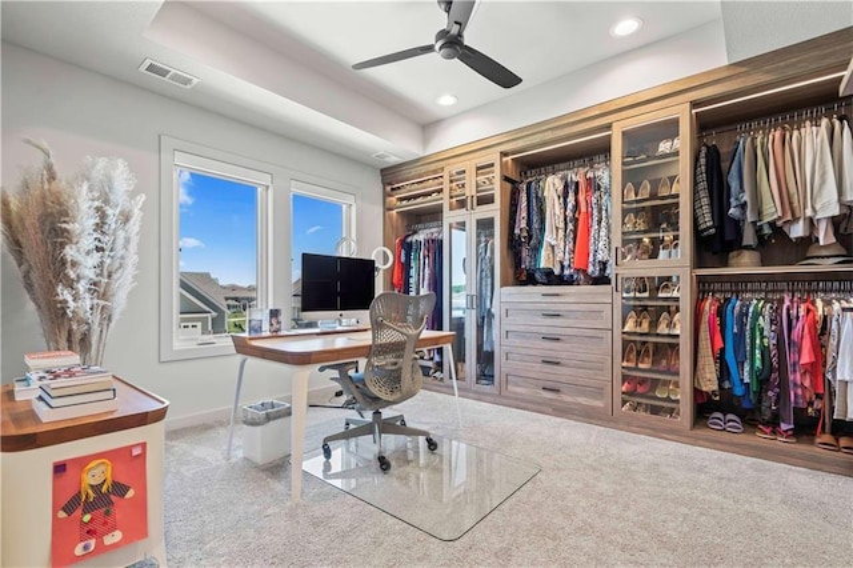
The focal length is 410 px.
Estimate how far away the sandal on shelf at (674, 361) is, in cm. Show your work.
Endpoints: (675, 346), (673, 372)
Real size ≈ 18.9 cm
Size in pixels = √((675 − 673)² + (372 − 346)²) = 26 px
Depth = focal length × real size / size in pixels = 410 × 18.9 / 26 = 298.0 cm
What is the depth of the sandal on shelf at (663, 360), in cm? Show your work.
Endpoints: (664, 343), (664, 374)
Real size ≈ 22.6 cm
Size in pixels = 374 − 343 = 31 px
Depth = focal length × real size / size in pixels = 410 × 22.6 / 31 = 298.9 cm
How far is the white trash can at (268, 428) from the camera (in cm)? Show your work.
Endpoints: (265, 400), (265, 465)
Real size ≈ 39.6 cm
Size in pixels = 465 − 400 = 65 px
Depth = focal length × real size / size in pixels = 410 × 39.6 / 65 = 249.8 cm
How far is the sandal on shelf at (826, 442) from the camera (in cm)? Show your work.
Endpoints: (815, 440), (838, 443)
Real size ≈ 14.4 cm
Size in pixels = √((838 − 815)² + (443 − 440)²) = 23 px
Depth = focal length × real size / size in pixels = 410 × 14.4 / 23 = 256.7 cm
